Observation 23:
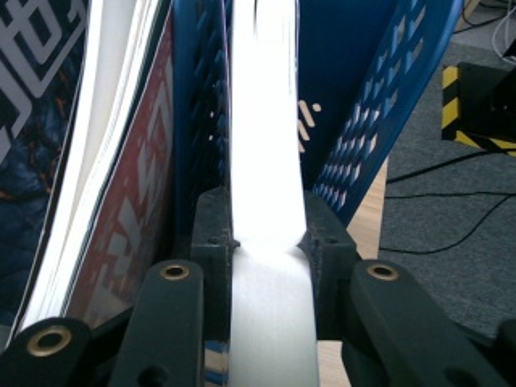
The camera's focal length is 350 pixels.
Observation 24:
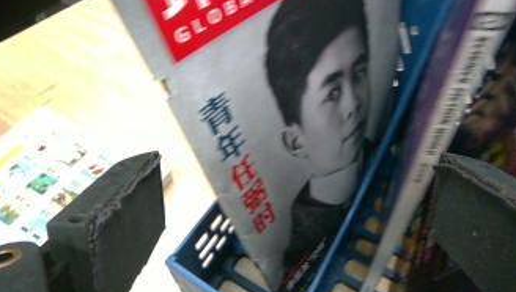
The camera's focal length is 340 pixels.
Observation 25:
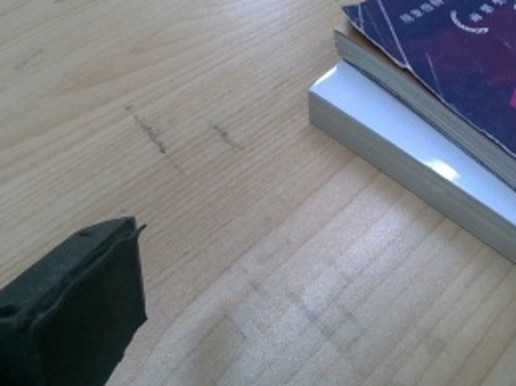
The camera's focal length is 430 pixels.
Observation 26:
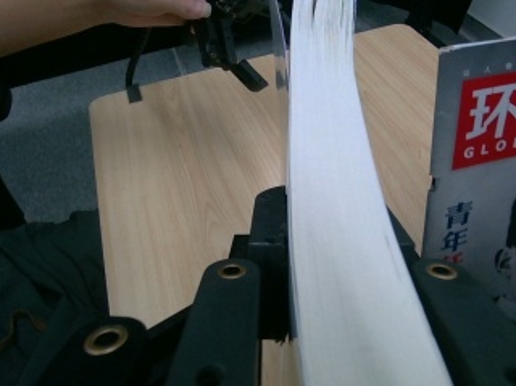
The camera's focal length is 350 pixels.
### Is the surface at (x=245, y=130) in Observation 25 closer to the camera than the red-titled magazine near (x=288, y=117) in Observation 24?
yep

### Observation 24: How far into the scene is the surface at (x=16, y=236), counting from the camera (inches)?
11.7

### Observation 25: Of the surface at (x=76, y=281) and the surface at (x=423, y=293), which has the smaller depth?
surface at (x=76, y=281)

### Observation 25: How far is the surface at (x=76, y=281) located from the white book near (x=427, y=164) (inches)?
4.0

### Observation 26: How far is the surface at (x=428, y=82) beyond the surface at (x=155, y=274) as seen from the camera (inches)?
6.2

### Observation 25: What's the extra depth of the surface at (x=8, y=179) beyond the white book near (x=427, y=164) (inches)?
1.5

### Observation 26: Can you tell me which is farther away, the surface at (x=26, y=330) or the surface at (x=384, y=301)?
surface at (x=26, y=330)

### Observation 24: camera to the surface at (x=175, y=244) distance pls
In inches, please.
12.2

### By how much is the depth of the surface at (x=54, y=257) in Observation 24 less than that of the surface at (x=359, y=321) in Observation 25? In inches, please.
2.4

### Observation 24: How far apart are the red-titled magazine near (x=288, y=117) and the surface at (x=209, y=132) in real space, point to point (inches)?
2.3

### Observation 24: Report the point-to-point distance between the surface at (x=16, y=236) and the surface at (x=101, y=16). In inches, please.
15.3

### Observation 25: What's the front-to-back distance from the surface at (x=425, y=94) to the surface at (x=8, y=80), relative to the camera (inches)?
2.5

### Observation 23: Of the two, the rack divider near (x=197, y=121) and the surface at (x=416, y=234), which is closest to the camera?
rack divider near (x=197, y=121)

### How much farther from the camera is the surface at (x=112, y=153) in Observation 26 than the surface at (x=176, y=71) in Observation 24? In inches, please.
14.0

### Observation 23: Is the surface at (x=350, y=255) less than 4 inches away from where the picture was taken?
yep

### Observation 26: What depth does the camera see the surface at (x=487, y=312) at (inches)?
2.3

